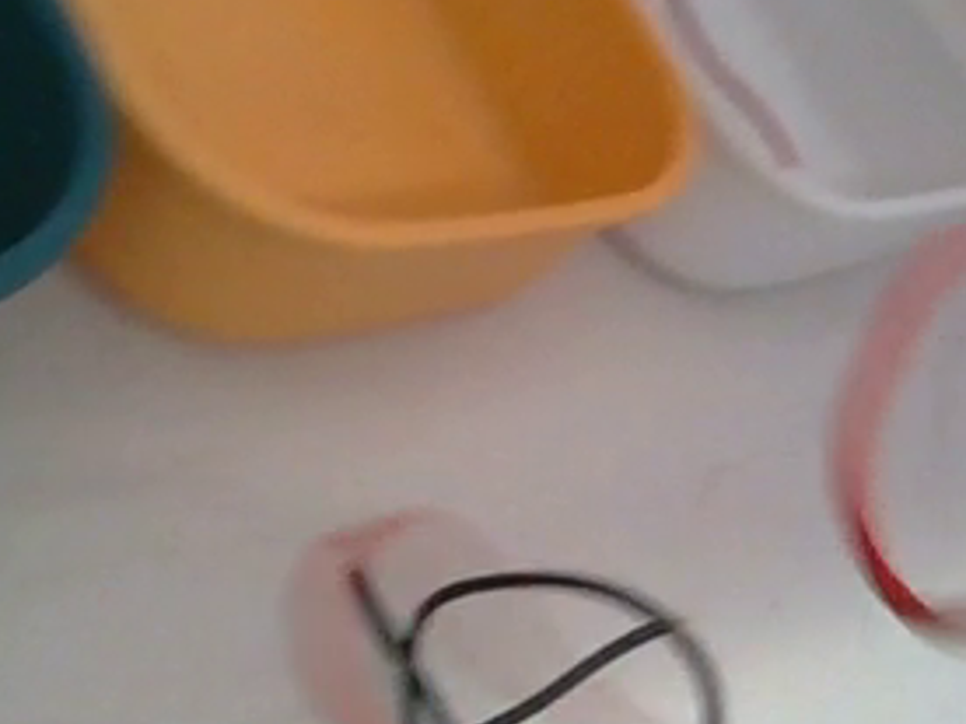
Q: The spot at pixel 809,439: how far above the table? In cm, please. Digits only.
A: 0.0
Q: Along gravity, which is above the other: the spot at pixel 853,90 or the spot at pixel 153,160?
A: spot at pixel 153,160
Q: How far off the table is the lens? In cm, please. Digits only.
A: 25.9
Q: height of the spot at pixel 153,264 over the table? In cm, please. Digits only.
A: 2.7
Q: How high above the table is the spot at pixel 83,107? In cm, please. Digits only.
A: 6.5
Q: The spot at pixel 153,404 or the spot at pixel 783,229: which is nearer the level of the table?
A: spot at pixel 153,404
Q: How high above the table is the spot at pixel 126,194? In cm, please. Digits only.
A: 4.2
